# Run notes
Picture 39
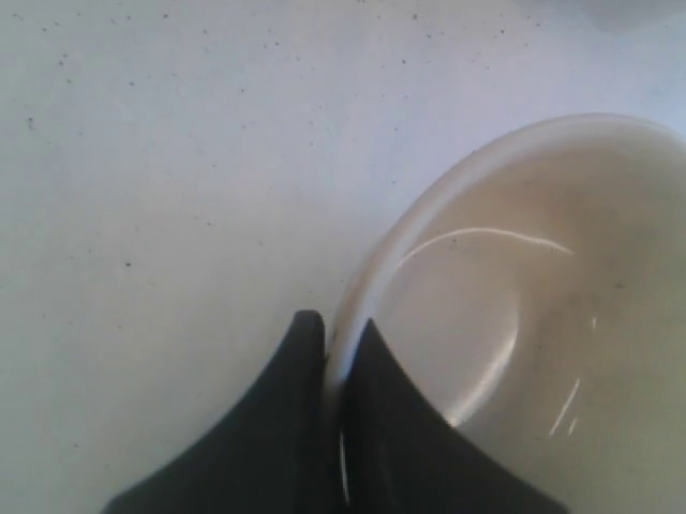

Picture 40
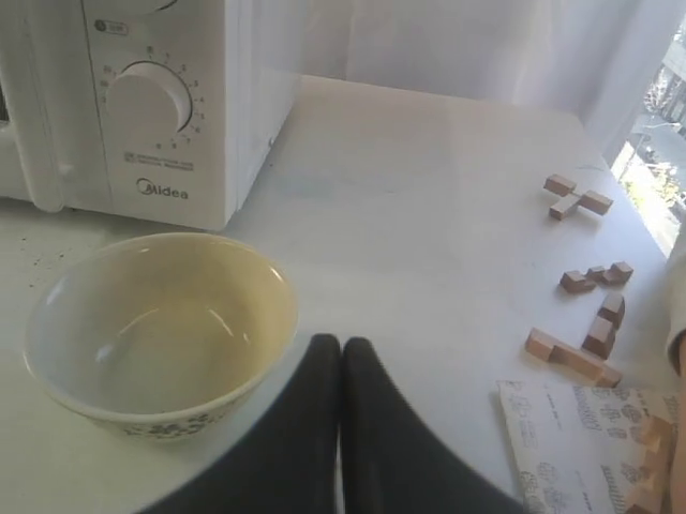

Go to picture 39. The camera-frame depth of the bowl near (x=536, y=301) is 17 cm.
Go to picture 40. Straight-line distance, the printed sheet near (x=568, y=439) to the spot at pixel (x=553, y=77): 58 cm.
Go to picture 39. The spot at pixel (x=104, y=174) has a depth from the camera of 15 cm.
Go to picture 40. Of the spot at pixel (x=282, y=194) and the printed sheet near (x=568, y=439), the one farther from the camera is the spot at pixel (x=282, y=194).
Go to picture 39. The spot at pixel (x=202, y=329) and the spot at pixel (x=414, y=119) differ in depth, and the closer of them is the spot at pixel (x=202, y=329).
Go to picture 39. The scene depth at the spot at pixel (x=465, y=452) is 7 cm.
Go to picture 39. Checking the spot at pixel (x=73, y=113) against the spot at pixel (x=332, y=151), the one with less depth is the spot at pixel (x=73, y=113).
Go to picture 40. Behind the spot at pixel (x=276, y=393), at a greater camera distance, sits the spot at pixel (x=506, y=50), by 42 cm.
